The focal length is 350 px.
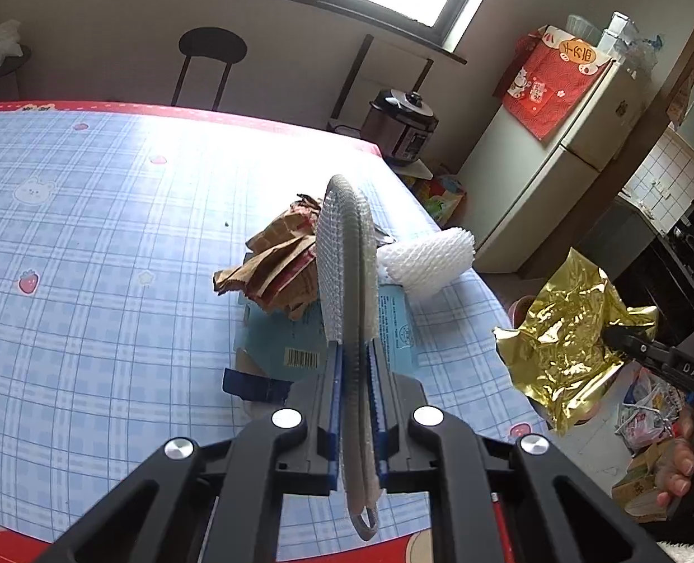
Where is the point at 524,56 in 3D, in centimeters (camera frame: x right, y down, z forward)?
(89.3, -112.7, 129.8)

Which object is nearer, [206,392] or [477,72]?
[206,392]

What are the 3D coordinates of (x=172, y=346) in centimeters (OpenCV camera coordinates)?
(-15.1, 5.8, 27.0)

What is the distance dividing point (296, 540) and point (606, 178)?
2117 mm

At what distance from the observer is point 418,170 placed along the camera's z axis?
142.2cm

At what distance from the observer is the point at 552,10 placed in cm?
115.1

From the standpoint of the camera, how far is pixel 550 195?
4.806ft

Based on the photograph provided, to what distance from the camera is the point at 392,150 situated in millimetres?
1271

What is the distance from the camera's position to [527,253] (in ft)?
6.14

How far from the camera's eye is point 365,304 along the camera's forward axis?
0.12 metres

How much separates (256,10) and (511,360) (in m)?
1.36

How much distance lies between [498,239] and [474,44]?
3.329 ft

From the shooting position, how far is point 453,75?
1.45 metres

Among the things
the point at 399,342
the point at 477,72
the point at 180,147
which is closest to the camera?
the point at 399,342

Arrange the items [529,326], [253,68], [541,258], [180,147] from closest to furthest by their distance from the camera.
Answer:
[529,326]
[180,147]
[253,68]
[541,258]

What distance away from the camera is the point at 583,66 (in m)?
1.03

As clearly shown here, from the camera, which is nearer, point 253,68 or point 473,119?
point 253,68

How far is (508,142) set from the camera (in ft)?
4.91

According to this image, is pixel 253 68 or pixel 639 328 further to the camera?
pixel 253 68

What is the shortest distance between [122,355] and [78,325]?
55 millimetres

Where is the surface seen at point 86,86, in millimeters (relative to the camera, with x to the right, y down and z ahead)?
(-1016, -738, 882)

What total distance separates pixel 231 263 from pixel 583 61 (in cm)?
165.7

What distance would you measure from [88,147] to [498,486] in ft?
1.87
